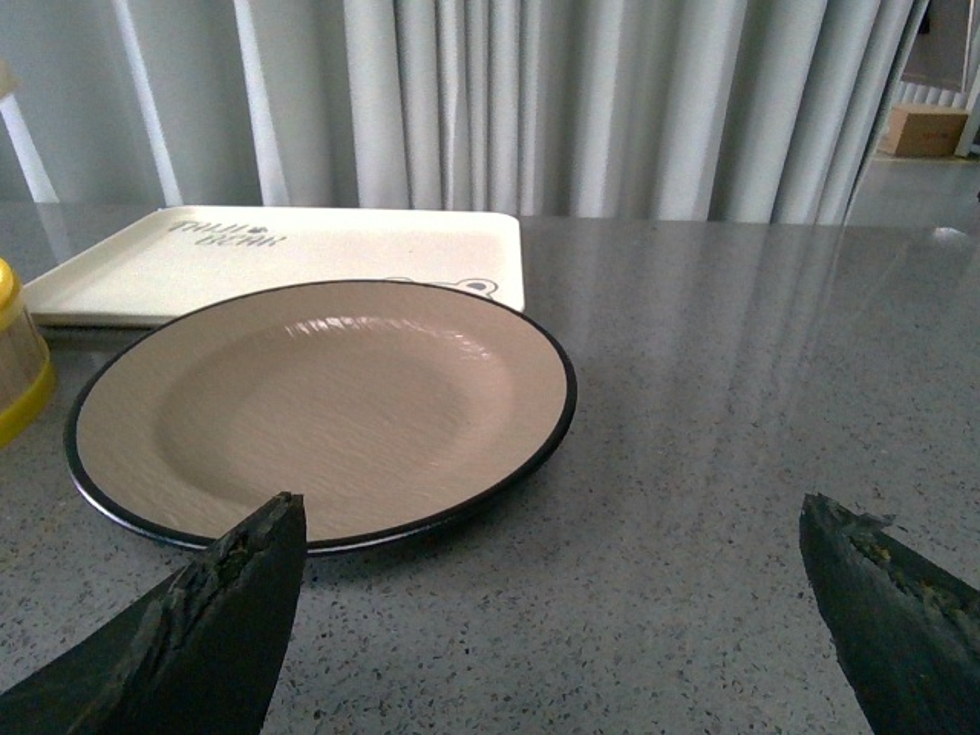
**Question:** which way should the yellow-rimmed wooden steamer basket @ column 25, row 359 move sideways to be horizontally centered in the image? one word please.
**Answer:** Right.

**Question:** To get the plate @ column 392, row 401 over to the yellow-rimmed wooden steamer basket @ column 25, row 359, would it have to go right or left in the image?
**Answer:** Left.

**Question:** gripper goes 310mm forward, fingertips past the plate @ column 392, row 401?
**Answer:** Yes.

